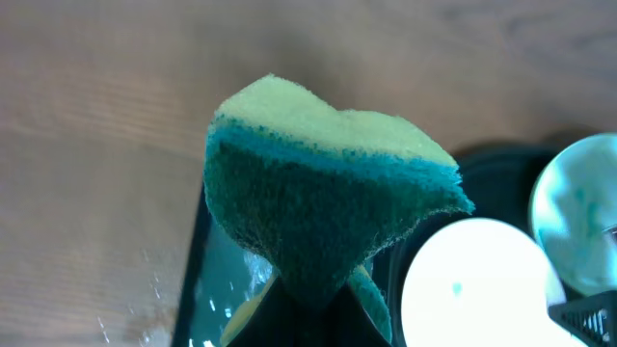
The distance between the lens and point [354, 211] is 6.6 centimeters.
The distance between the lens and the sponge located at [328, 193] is 6.4 centimeters.
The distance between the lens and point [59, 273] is 30.2 centimeters.
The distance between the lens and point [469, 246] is 34.6 centimeters.
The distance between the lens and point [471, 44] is 43.1 centimeters.
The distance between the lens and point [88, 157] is 33.3 centimeters.
